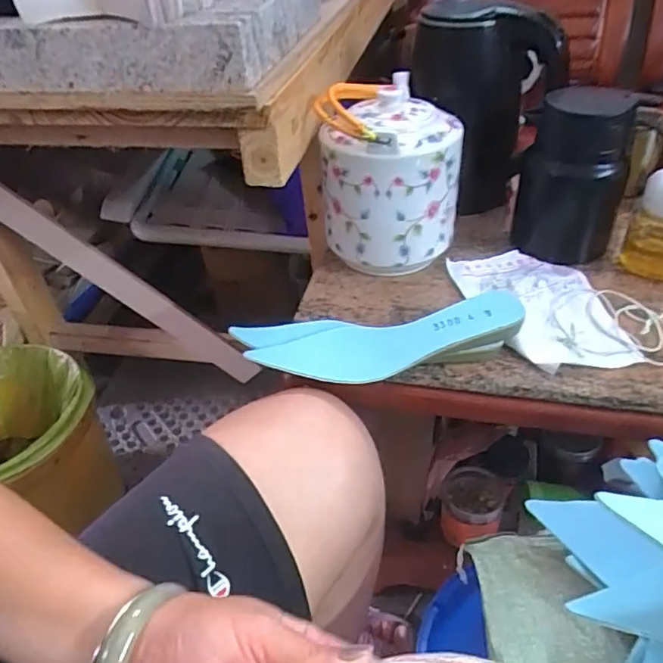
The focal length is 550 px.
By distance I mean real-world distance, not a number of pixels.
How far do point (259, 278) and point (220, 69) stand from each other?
2.840 feet

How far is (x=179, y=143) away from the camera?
22.23 inches

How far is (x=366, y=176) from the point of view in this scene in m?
0.560

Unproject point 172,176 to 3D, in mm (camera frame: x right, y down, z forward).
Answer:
(-408, -399, 1425)

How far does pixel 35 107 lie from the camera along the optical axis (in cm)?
52.0

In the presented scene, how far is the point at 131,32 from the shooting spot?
458 millimetres

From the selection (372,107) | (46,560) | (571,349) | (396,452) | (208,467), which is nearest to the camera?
(46,560)

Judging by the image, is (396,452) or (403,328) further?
(396,452)

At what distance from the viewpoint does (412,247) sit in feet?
2.009

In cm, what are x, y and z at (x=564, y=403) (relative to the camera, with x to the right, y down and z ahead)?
(21.3, 6.5, 50.5)

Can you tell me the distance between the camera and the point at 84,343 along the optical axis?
104.6 centimetres

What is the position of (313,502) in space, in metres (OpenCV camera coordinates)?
(-0.015, 0.140, 0.454)

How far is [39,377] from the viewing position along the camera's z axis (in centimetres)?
89.7

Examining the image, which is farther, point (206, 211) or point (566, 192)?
point (206, 211)

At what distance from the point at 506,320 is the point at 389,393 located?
5.12 inches

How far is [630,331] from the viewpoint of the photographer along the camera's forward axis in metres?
0.550

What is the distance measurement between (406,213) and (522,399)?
0.734 ft

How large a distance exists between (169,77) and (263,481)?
1.153 feet

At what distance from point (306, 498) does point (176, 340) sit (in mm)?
596

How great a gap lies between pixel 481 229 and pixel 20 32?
1.742ft

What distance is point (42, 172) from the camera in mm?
1344

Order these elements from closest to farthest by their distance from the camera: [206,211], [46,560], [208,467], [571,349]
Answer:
[46,560] → [208,467] → [571,349] → [206,211]

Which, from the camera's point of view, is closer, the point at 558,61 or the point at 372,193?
the point at 372,193
